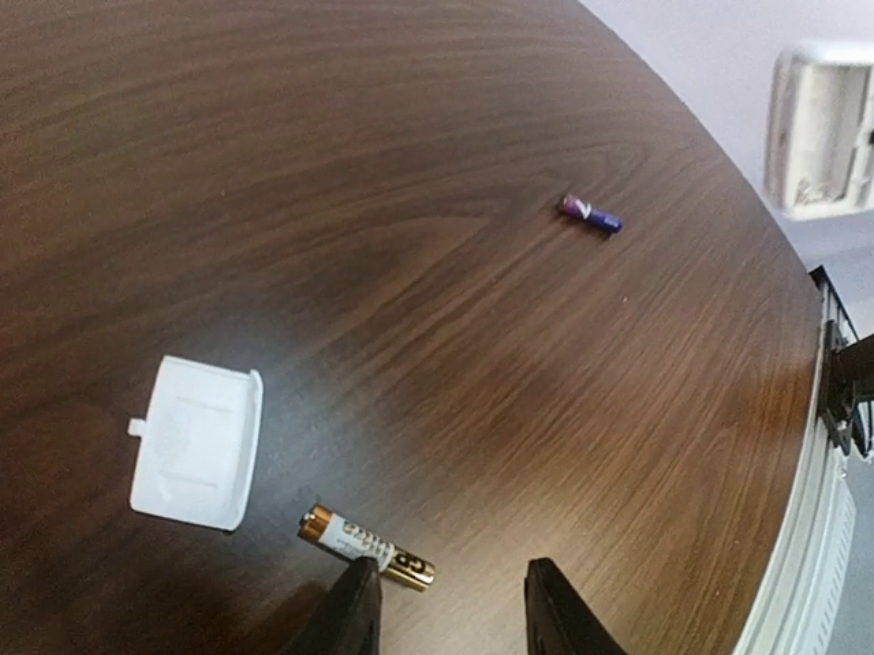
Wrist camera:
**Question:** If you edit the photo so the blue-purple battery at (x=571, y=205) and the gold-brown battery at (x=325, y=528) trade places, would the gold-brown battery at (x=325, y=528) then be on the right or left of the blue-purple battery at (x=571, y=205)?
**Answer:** right

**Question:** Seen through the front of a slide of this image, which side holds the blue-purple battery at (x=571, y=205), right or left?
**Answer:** right

